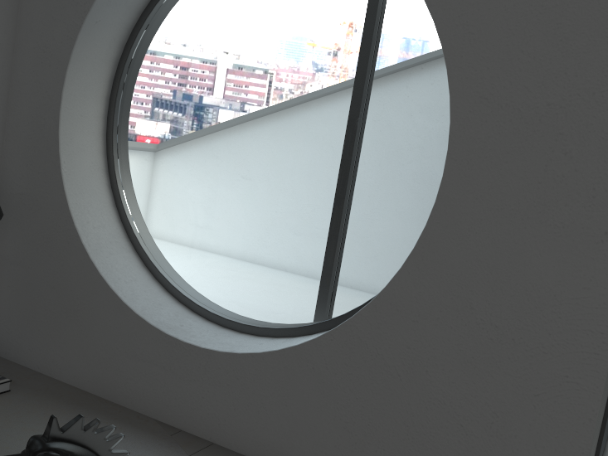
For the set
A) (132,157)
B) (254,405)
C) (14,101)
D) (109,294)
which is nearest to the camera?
(254,405)

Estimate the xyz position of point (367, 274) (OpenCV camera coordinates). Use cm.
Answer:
(333, 249, 3941)

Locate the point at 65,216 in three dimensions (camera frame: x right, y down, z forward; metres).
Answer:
(-0.89, -0.04, 2.70)

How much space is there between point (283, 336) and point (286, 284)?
19.6m

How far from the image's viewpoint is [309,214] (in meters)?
22.7

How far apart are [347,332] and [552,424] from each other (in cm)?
61

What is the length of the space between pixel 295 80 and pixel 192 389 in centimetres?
3180

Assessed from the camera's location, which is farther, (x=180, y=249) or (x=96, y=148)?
(x=180, y=249)

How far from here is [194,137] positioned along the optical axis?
74.4ft

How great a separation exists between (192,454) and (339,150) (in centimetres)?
2058

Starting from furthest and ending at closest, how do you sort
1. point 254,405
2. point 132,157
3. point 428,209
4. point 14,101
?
point 428,209
point 132,157
point 14,101
point 254,405

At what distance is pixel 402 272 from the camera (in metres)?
2.13

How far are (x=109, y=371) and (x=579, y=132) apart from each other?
175 cm

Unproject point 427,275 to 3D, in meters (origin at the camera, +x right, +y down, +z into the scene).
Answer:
(0.35, 0.13, 2.10)

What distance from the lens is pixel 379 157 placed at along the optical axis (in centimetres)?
3943

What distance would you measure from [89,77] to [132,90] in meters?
17.4

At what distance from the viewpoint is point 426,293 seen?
2.10m

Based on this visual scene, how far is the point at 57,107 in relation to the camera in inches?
106

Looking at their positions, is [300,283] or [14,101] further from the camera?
[300,283]

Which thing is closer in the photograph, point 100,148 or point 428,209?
point 100,148

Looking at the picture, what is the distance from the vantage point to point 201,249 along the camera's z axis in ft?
74.7

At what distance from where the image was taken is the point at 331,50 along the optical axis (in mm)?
33343

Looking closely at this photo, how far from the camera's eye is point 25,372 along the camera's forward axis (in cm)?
275
